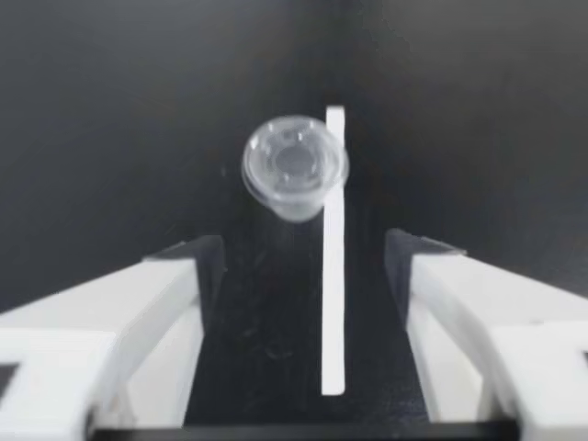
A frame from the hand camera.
Input: Judge whether the strip located at (334, 248) lies more than 10 cm away from the camera.
Output: Yes.
Input: What depth does the camera see point (281, 229) at in cm?
Output: Approximately 26.5 cm.
Input: Depth to point (85, 135), please. Use cm.
Output: The camera is 29.1 cm from point (85, 135).
Input: how far away is point (548, 186) from the camera in this shot
Use cm.
Output: Maybe 27.3 cm.
Input: How far is point (281, 229) to the strip located at (334, 248) in cm?
Output: Roughly 2.6 cm.
Input: does point (27, 200) sit further than 13 cm away from the lens
Output: Yes.
Input: distance from point (269, 332) to point (27, 200) in cm?
Output: ~13.2 cm
Input: Of the two, point (485, 72) and point (269, 332), which one is farther back?
Output: Looks like point (485, 72).
